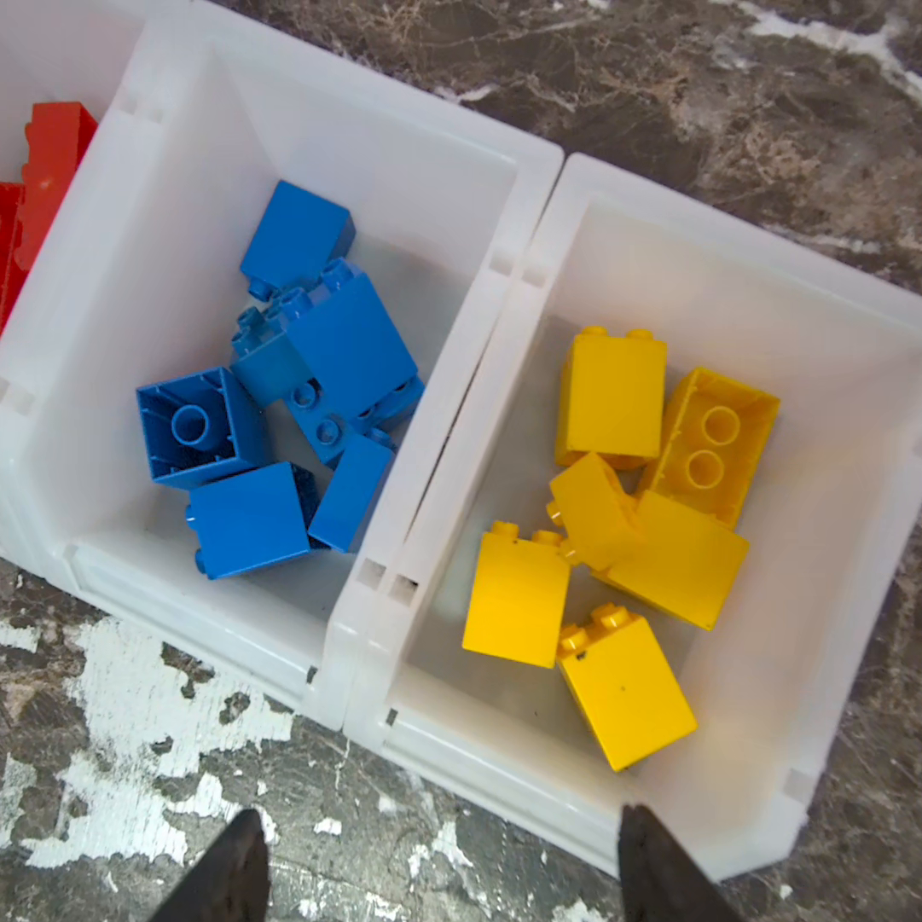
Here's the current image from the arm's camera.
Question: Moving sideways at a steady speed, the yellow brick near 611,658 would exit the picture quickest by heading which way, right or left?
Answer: right

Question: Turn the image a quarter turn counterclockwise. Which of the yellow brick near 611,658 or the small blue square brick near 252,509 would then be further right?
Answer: the yellow brick

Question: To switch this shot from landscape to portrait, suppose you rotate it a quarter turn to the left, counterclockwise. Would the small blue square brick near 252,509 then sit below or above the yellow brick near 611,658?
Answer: below

